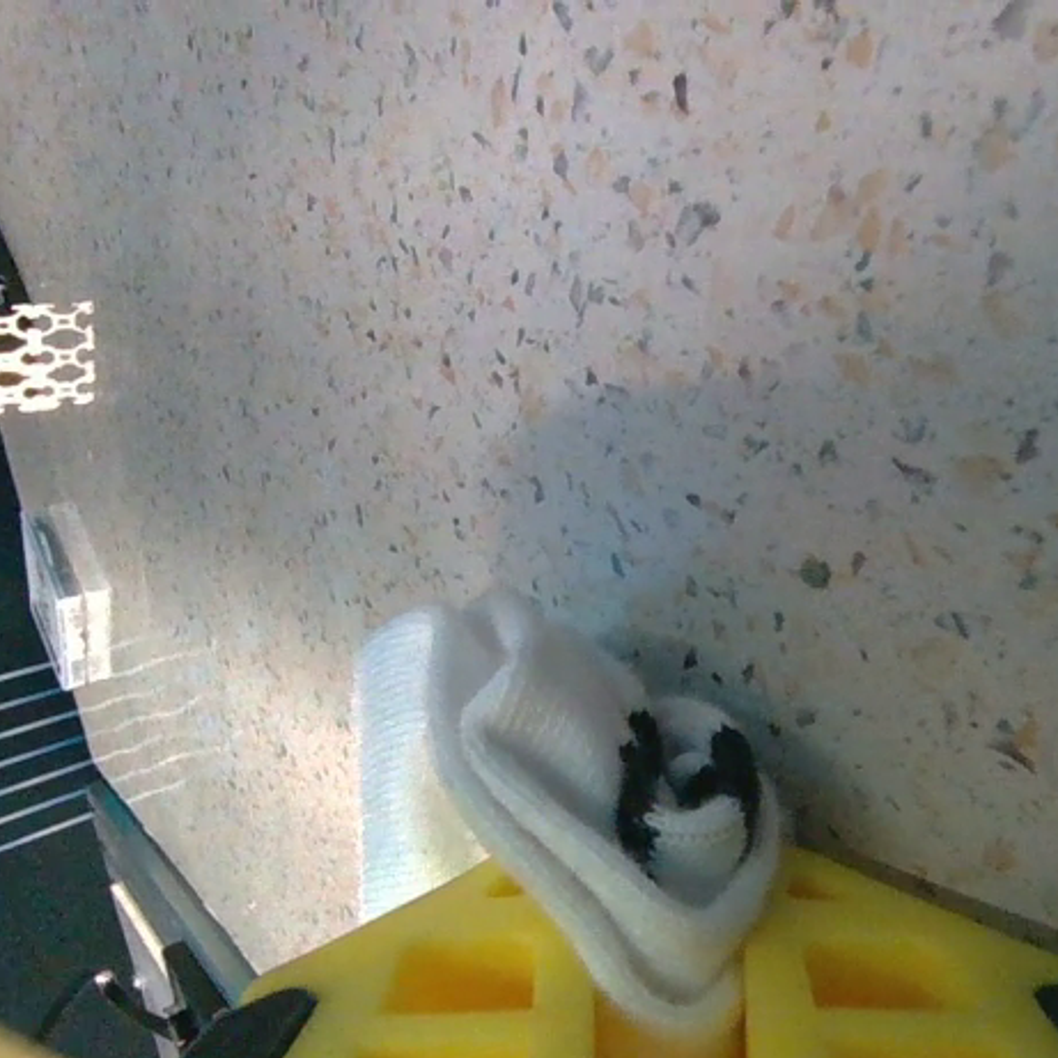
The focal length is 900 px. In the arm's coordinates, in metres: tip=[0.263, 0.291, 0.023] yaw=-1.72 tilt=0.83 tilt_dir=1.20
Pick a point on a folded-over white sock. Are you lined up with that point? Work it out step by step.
Folded-over white sock: pixel (623, 804)
Spot straight below the gripper: (769, 834)
Gap right in the picture ≈ 0.004 m
Gap up in the picture ≈ 0.018 m
Picture right, in the arm's axes = (cos(yaw), sin(yaw)) = (cos(-1.72), sin(-1.72)) = (-0.149, -0.989)
Picture up, in the arm's axes = (-sin(yaw), cos(yaw)) = (0.989, -0.149)
Move = gap right × picture right + gap up × picture up = 0.004 × (-0.149, -0.989) + 0.018 × (0.989, -0.149) = (0.017, -0.007) m
Target = tip + move = (0.263, 0.291) + (0.017, -0.007) = (0.280, 0.284) m
Length of the move = √(0.017² + (-0.007)²) = 0.018 m
Lined up (within 0.02 m)? 0.018 < 0.02, so yes
